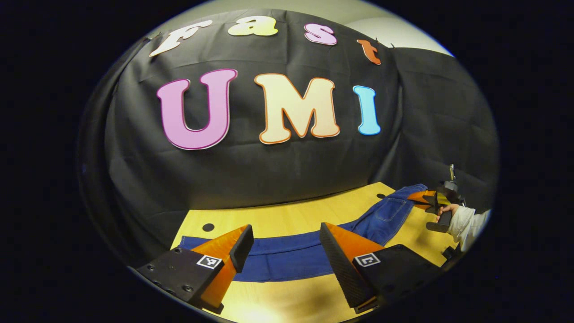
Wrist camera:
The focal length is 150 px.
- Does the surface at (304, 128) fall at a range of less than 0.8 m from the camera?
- yes
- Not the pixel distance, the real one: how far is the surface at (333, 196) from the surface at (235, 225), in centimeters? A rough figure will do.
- 48 cm
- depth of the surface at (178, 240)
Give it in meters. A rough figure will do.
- 0.36 m
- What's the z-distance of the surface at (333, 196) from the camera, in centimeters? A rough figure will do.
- 66 cm
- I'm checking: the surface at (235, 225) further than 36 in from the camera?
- no
